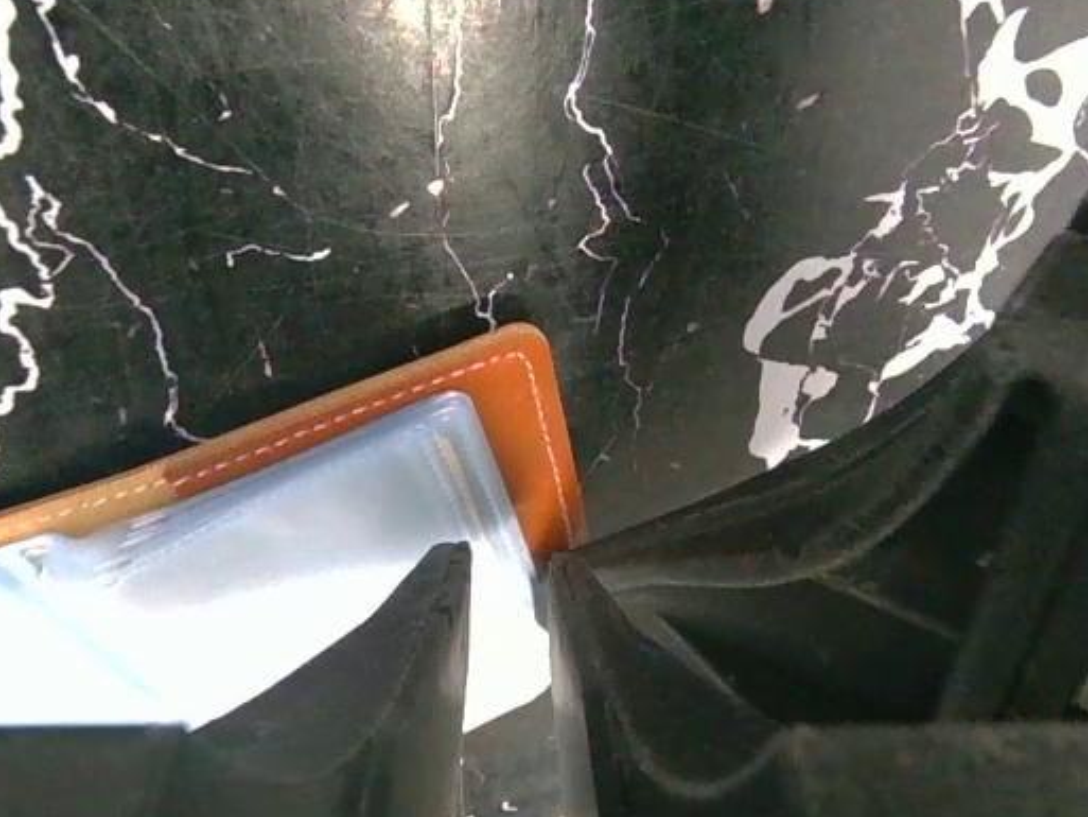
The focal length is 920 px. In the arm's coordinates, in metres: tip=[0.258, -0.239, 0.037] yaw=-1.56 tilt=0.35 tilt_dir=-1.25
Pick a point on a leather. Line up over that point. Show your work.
Leather: pixel (493, 368)
Where the gripper would land: (481, 516)
Offset right in the image ≈ 0.003 m
Offset up in the image ≈ 0.031 m
Image right, in the arm's axes = (cos(yaw), sin(yaw)) = (cos(-1.56), sin(-1.56)) = (0.011, -1.000)
Image up, in the arm's axes = (-sin(yaw), cos(yaw)) = (1.000, 0.011)
Move = offset right × image right + offset up × image up = 0.003 × (0.011, -1.000) + 0.031 × (1.000, 0.011) = (0.031, -0.003) m
Goal = tip + move = (0.258, -0.239) + (0.031, -0.003) = (0.289, -0.242) m
Length of the move = √(0.031² + (-0.003)²) = 0.031 m
Lined up already (within 0.02 m)? 0.031 ≥ 0.02, so no
